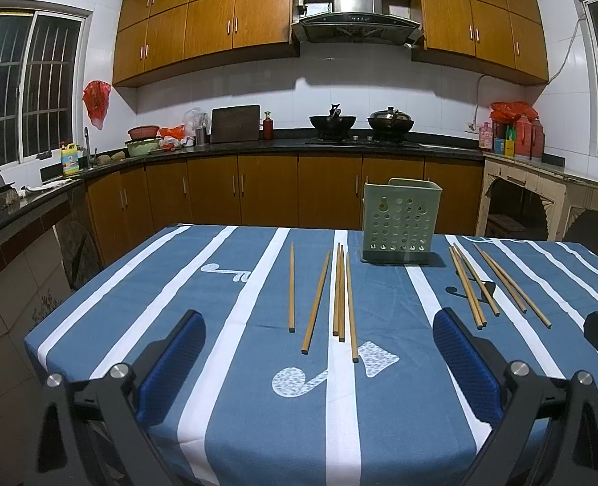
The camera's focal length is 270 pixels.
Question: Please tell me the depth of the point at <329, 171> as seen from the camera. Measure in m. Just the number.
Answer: 1.556

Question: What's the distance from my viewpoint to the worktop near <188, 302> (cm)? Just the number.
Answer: 37.0

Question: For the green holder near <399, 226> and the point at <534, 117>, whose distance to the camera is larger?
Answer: point at <534, 117>

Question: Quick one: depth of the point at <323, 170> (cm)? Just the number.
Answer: 155.9

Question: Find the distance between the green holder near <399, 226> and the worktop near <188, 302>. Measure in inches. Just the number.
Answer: 14.1

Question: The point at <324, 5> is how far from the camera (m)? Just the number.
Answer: 1.546

